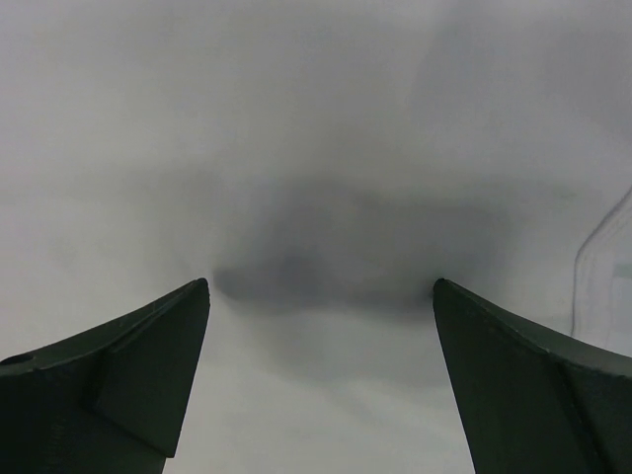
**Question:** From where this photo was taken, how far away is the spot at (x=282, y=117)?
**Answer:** It's 133mm away.

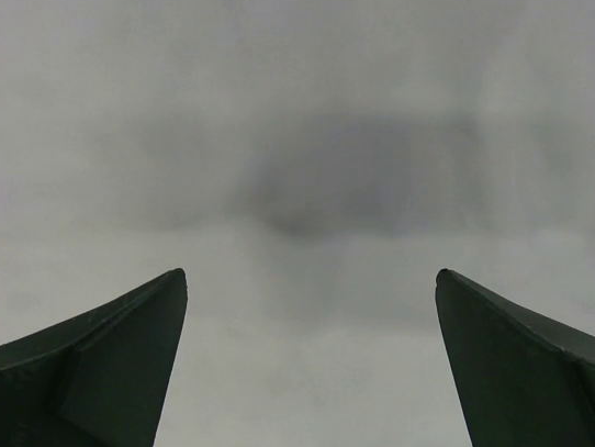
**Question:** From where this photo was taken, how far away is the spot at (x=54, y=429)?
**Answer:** It's 74mm away.

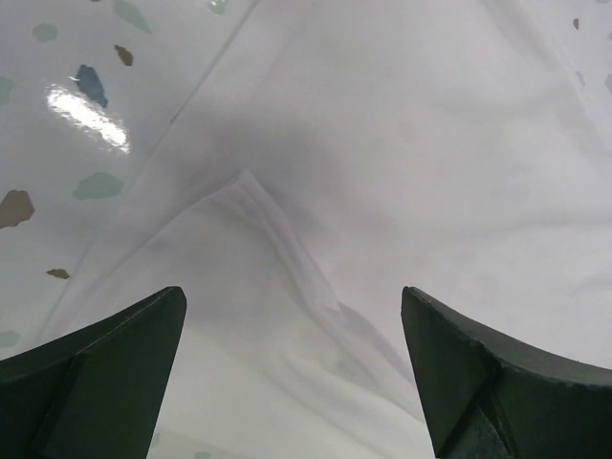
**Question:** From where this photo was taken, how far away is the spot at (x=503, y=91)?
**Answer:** It's 186mm away.

